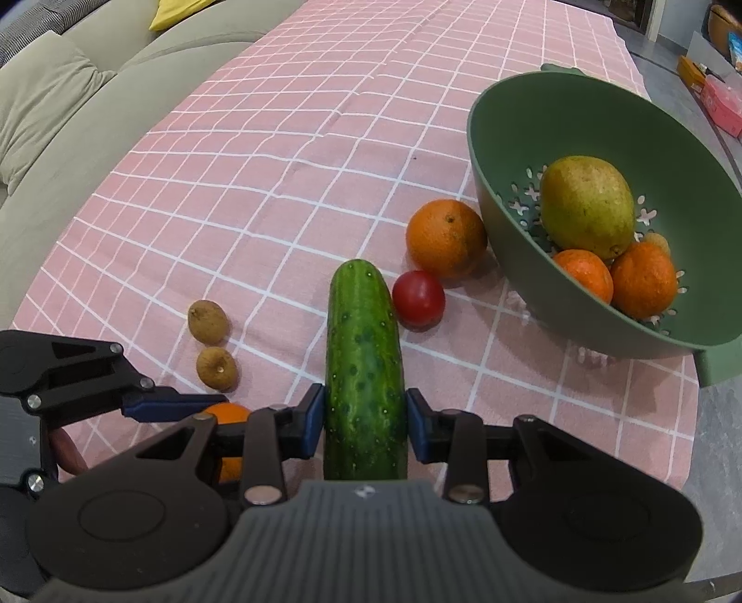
To get to the cucumber in this view, which way must the green colander bowl at <529, 120> slide, left or right?
Answer: left
Which way, up or down in the image, would the green colander bowl at <529, 120> have to slide to end up at the red tomato at <418, 296>?
Answer: down
Look at the green colander bowl at <529, 120>. Is the cucumber farther from the camera than that, or closer?
Answer: closer
Is the orange at <446, 235> wider than 1.1 in across? Yes or no?
Answer: Yes
The orange at <446, 235> remains still. In the picture, must the green colander bowl at <529, 120> travel down or up to get to it?
Answer: down
Up or down in the image: which way must the cucumber move to reach the orange at <446, 235>?
Answer: up
